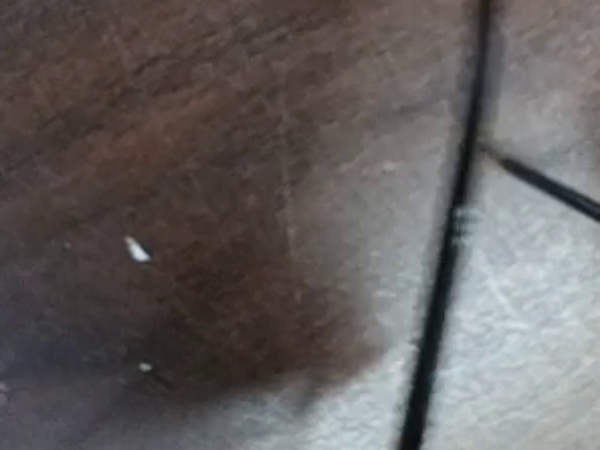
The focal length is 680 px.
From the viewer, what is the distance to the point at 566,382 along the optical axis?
0.130 meters

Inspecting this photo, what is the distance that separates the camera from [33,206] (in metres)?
0.111

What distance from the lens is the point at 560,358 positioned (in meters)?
0.128

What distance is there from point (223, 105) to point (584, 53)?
0.066m

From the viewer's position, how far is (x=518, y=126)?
0.380 feet

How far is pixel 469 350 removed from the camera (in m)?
0.125

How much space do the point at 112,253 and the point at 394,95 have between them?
55 millimetres

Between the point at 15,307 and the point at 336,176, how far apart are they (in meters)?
0.062

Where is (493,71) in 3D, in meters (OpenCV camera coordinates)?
(0.034, -0.027, 0.113)

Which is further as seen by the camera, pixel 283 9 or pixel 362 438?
pixel 362 438

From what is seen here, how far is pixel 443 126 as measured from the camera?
0.114 m

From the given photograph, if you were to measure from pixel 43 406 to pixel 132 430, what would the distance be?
17mm

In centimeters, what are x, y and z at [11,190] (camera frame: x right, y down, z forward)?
(-4.9, -0.5, 11.0)

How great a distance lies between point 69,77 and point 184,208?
0.029 meters

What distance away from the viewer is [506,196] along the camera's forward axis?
11.9 cm

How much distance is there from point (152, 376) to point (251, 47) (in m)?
0.060

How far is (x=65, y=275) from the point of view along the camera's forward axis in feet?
0.374

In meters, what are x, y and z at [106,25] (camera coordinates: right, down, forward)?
(-0.032, -0.032, 0.105)

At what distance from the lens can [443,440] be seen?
130 mm
